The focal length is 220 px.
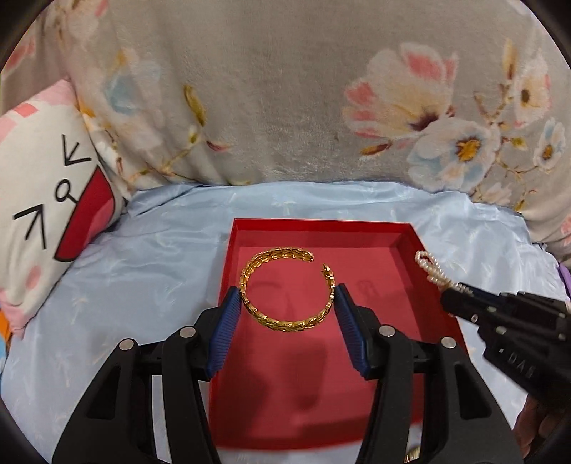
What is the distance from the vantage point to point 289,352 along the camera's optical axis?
19.4 centimetres

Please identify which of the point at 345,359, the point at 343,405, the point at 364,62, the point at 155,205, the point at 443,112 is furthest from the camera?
the point at 155,205

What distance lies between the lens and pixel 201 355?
68mm

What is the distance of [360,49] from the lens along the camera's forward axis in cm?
19.6

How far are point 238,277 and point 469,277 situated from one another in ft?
1.153

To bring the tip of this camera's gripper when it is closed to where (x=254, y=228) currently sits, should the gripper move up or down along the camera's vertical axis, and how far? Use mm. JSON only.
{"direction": "up", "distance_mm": 38}

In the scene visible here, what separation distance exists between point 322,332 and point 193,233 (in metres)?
0.209

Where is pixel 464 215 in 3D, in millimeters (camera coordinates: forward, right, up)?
(344, 371, 33)

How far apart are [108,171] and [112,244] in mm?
169

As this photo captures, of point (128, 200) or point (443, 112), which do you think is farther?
point (128, 200)

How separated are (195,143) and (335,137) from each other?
226 millimetres

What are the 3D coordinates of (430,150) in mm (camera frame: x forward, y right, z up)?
(308, 256, 145)

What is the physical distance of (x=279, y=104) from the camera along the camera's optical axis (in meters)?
0.272

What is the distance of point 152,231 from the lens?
0.911 ft

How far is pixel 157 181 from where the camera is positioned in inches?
14.49

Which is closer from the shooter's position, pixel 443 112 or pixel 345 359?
pixel 345 359

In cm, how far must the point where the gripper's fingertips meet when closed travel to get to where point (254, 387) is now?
11.8

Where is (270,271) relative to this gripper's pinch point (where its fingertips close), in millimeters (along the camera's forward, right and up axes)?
(134, -18, -14)

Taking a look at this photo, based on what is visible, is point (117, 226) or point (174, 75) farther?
point (117, 226)

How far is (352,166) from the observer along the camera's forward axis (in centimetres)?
35.8

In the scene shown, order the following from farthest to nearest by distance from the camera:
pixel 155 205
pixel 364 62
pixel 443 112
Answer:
pixel 155 205
pixel 443 112
pixel 364 62

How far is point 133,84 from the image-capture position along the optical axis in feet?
0.711

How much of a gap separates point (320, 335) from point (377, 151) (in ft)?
0.965

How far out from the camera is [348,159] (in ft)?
1.134

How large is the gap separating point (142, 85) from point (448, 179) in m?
0.575

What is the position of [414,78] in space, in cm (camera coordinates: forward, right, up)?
(21.3, 18.3, 21.6)

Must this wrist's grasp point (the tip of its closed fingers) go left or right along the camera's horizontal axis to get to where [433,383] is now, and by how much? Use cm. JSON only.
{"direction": "right", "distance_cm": 5.4}
